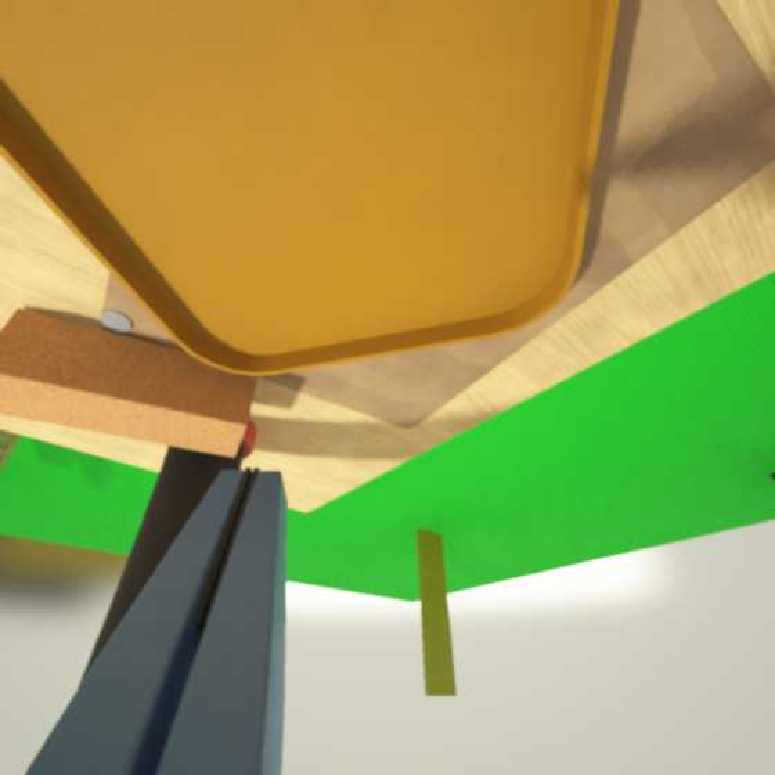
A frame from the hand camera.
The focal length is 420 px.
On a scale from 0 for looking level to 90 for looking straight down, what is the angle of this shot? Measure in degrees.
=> 37 degrees
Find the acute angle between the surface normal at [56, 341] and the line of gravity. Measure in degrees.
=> 90 degrees
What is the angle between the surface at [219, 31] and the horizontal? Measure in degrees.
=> 0 degrees
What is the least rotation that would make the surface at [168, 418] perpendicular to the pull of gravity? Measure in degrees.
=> 0 degrees
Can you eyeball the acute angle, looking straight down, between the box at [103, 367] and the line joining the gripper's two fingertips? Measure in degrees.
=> 24 degrees
